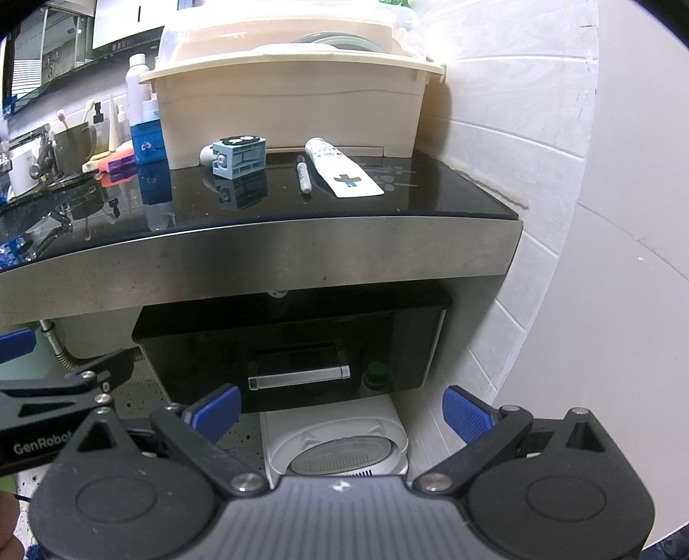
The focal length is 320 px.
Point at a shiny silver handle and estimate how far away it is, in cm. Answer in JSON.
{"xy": [338, 372], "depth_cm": 45.1}
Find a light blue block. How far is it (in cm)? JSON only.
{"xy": [237, 156], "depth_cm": 31.4}
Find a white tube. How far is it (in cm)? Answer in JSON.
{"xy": [343, 175], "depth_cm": 31.4}
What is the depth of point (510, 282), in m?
0.341
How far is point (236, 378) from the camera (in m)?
0.446
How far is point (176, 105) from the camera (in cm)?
31.6
